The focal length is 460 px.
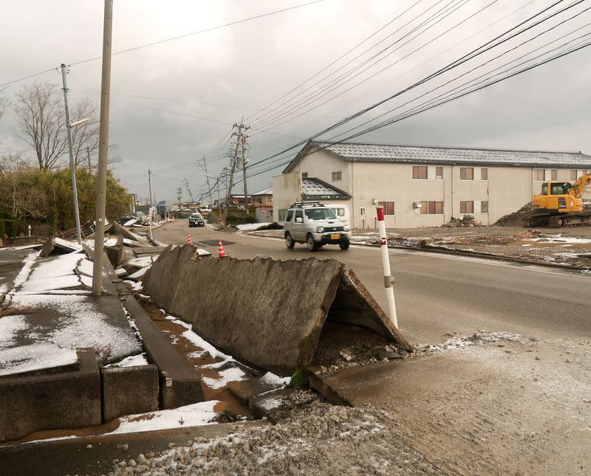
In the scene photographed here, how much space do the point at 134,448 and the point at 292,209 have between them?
17.0 meters

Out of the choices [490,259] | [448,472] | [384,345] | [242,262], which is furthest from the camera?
[490,259]

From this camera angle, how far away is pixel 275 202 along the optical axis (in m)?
43.7

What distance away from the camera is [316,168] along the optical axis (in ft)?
141

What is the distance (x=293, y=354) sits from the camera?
4090mm

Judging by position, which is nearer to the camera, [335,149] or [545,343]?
[545,343]

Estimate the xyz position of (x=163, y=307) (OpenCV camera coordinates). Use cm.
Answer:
(-227, 119, 788)

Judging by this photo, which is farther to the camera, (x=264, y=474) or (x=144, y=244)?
(x=144, y=244)

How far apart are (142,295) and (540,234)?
19.3 meters

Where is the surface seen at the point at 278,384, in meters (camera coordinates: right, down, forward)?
(-0.15, 1.30, 4.07)

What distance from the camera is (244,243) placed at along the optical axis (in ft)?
79.0

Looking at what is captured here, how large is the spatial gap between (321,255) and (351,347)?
11745 mm

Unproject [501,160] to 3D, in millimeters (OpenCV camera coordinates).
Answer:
(20030, -7552, 44625)

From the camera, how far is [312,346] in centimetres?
405

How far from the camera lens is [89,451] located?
2.97 m

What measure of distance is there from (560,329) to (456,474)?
403 centimetres

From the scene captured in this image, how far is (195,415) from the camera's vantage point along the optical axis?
3637mm

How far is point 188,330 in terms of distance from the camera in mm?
6305

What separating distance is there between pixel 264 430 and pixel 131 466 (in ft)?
2.84

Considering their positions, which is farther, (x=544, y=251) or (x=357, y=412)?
(x=544, y=251)

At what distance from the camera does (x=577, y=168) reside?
4756 cm

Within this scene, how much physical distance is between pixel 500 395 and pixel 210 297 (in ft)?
12.3

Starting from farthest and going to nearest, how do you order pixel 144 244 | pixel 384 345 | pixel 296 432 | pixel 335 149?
pixel 335 149, pixel 144 244, pixel 384 345, pixel 296 432
